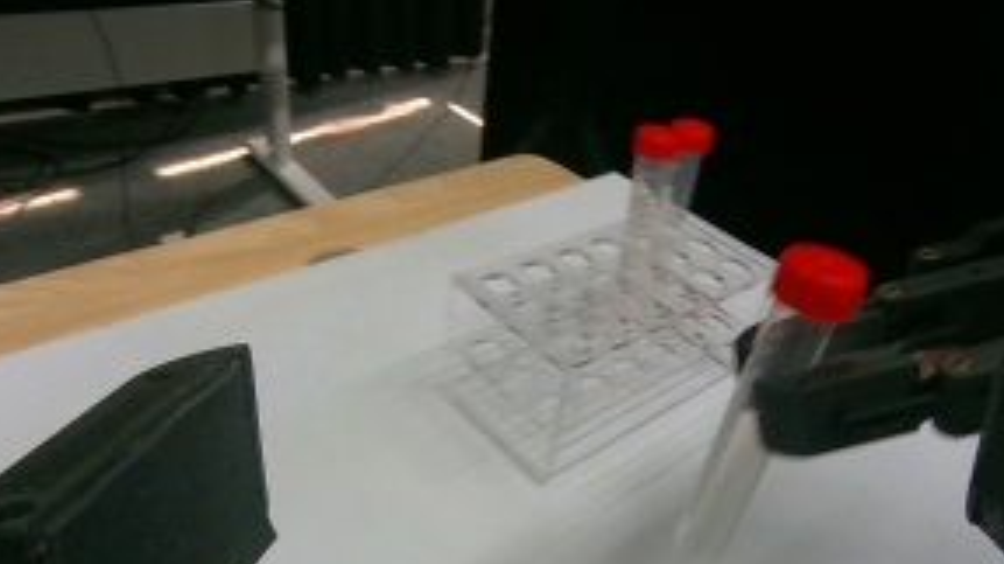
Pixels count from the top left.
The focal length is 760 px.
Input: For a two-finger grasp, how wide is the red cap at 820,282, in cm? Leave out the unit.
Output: 2.0
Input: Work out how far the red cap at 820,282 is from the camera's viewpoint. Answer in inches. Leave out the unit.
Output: 7.0
